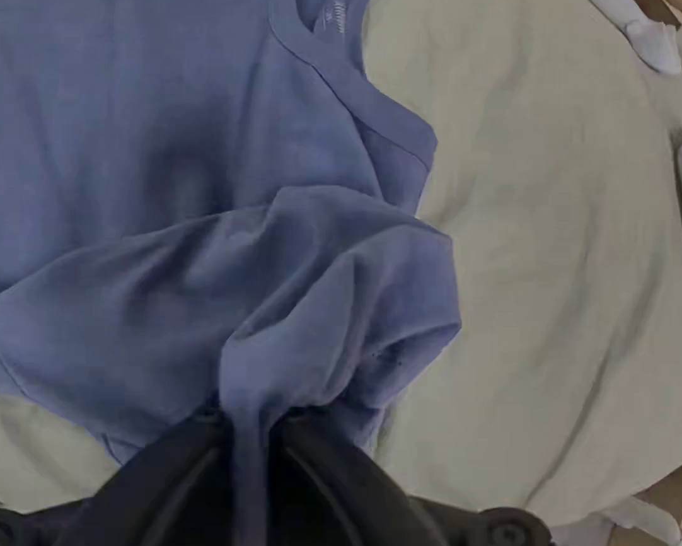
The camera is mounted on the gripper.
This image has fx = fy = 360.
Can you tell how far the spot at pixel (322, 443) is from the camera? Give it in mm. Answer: Somewhere near 79 millimetres.
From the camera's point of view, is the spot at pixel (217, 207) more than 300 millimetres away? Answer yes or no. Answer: No
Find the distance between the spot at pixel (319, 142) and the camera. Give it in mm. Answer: Roughly 155 millimetres.
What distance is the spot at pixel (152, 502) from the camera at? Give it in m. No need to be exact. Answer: It's roughly 0.05 metres from the lens.
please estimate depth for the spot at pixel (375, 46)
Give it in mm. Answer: Close to 186 millimetres.
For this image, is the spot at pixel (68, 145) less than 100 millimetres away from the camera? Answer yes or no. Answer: No
